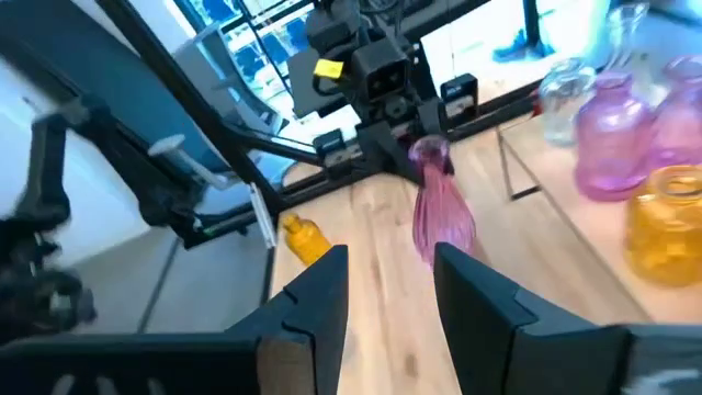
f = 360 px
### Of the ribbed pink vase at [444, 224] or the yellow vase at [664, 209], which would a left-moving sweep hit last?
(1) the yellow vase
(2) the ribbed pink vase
2

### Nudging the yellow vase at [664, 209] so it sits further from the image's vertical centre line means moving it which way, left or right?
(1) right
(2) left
1

